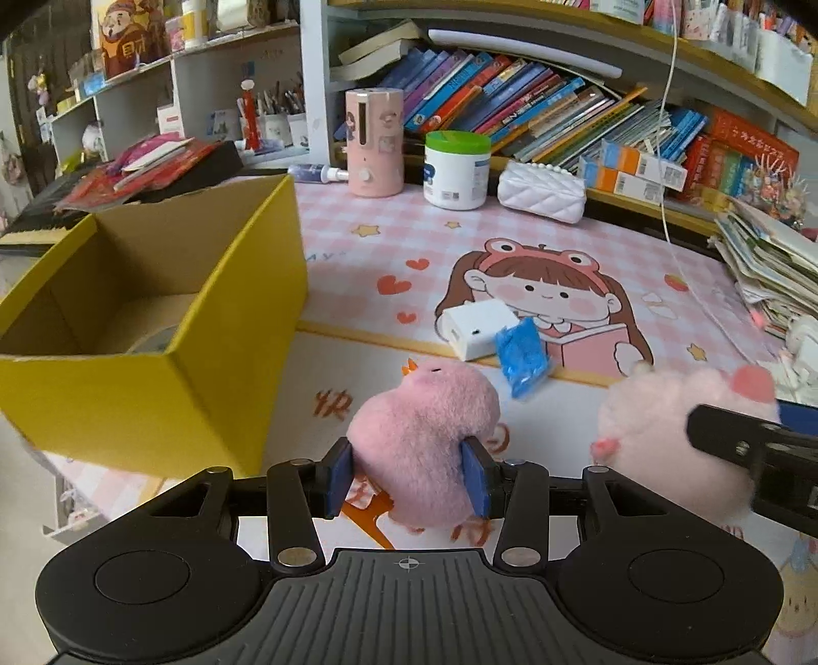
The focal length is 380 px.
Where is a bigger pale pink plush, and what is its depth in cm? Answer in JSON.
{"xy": [407, 433], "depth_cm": 14.0}
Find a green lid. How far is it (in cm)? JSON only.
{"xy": [444, 141], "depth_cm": 44.7}
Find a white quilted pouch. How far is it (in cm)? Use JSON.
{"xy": [543, 190], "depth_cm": 46.5}
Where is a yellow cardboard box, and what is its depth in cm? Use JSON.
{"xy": [112, 268], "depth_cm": 32.1}
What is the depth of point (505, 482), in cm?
10.5
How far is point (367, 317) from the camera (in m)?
0.335
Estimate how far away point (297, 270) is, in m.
0.317
